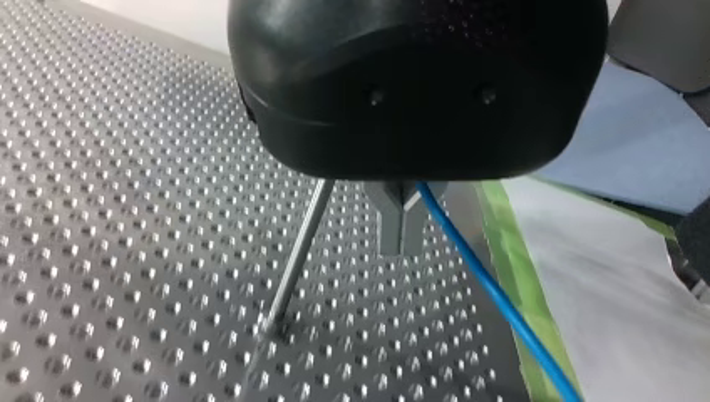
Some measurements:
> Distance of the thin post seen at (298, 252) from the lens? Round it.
10 inches
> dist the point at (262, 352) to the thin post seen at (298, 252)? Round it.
2 inches
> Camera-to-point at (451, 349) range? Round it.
12 inches
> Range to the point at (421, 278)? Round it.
14 inches
